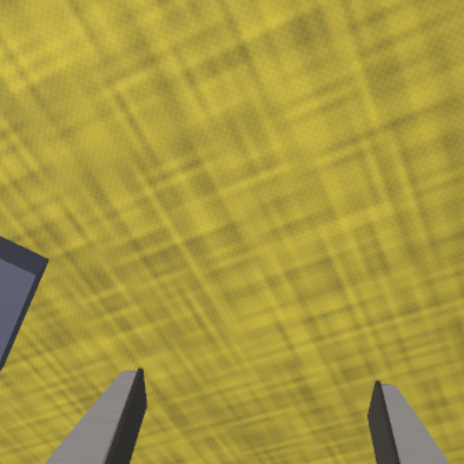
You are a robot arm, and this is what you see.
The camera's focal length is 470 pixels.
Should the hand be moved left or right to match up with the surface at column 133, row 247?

left

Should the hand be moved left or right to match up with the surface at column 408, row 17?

right

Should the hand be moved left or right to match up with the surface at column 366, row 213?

right

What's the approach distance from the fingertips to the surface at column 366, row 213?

5.3 centimeters

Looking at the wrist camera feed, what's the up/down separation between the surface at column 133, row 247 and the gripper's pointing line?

0.7 centimeters up

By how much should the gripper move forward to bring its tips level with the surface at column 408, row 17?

5.3 centimeters

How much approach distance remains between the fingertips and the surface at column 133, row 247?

5.4 centimeters

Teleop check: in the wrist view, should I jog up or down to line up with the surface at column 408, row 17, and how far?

7.8 centimeters up

